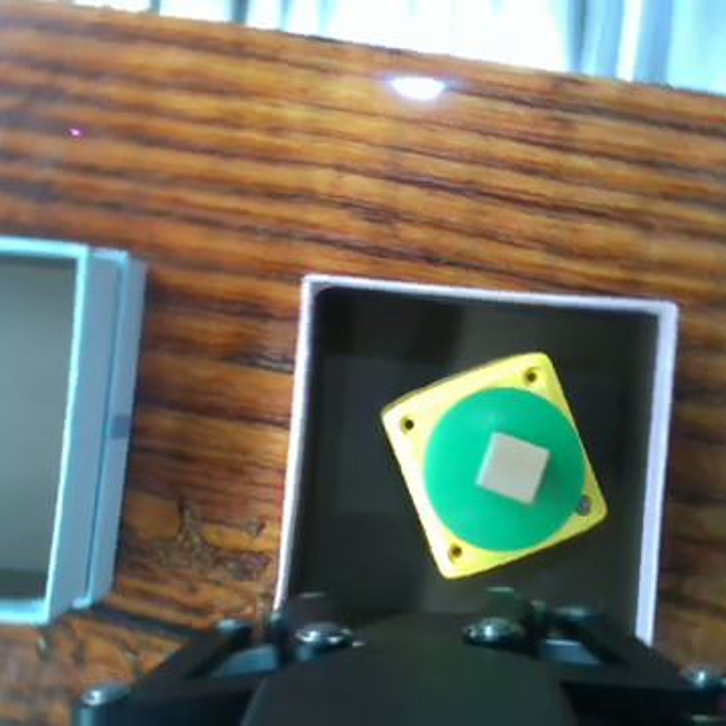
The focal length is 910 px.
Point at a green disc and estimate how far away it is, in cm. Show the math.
Location: (527, 523)
Edge pixels: (504, 388), (504, 549)
Span in pixels = 549 − 388 = 161 px
Actual span ≈ 6.1 cm
Depth = focal length × actual span ÷ span in pixels = 910 × 6.1 ÷ 161 = 34.5 cm
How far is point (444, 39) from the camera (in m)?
0.42
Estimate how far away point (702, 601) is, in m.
0.42
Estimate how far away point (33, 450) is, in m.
0.41
